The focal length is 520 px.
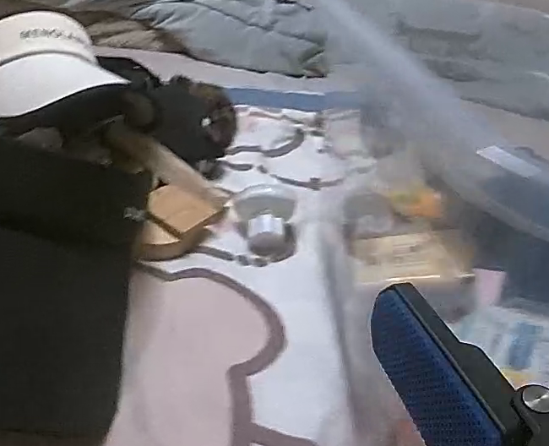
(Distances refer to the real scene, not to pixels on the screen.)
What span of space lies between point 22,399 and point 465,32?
45.0 centimetres

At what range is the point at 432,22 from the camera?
0.437 metres

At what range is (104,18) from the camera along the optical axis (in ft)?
2.718

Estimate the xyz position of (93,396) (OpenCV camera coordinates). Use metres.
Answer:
(-0.083, 0.087, 0.235)

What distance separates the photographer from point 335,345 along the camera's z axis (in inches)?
13.08

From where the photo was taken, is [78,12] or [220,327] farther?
[78,12]

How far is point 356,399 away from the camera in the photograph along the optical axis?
0.292 meters

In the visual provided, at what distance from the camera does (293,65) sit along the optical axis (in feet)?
2.722

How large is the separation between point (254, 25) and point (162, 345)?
2.108ft

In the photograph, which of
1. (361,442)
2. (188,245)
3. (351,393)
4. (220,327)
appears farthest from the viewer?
(188,245)

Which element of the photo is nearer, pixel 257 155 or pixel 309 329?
pixel 309 329

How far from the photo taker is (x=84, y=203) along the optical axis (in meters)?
0.257

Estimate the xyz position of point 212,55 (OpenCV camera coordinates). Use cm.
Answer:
(-9.8, -27.5, 82.6)

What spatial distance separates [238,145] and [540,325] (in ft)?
1.190

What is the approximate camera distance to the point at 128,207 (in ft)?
0.952

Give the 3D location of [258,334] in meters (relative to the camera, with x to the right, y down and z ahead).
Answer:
(-0.008, 0.071, 0.333)

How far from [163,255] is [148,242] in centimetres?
1.5

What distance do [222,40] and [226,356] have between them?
0.634 metres

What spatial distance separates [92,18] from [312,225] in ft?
2.054

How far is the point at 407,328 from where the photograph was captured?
0.109 metres

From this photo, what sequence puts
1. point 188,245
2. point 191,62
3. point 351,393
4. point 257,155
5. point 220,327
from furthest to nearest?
point 191,62, point 257,155, point 188,245, point 220,327, point 351,393

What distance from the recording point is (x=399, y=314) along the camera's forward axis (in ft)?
0.372

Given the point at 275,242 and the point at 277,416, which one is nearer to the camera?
the point at 277,416
